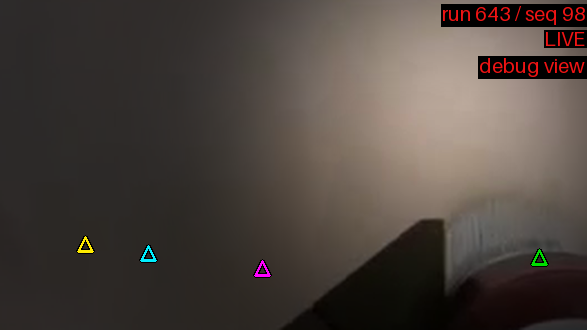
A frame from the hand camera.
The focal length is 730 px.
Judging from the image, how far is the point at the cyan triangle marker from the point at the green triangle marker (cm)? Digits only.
9.8
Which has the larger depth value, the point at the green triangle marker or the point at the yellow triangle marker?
point at the yellow triangle marker
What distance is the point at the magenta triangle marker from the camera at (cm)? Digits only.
16.6
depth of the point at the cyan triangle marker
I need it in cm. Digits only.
16.5
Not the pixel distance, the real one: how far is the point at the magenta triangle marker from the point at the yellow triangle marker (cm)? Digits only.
3.6
